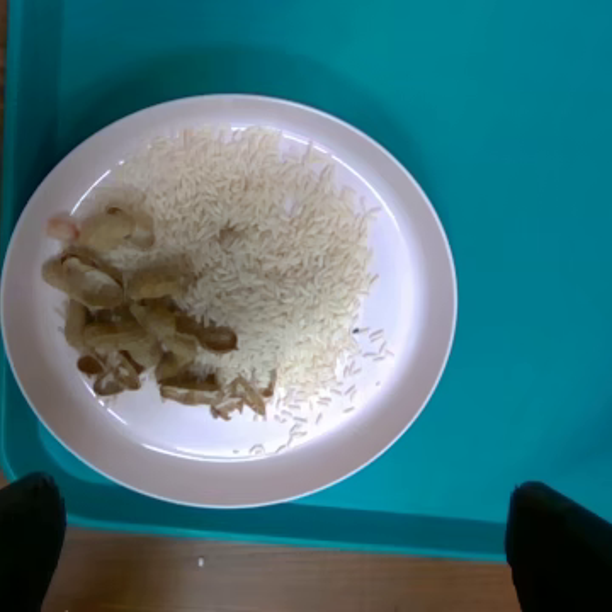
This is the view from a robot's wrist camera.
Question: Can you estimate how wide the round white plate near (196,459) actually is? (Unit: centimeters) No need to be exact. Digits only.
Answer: 18

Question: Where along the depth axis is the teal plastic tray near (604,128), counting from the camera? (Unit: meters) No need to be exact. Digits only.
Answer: 0.23

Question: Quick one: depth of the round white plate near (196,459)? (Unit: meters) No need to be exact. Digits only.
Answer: 0.27

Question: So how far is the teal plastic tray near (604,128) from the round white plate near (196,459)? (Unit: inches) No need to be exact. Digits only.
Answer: 9

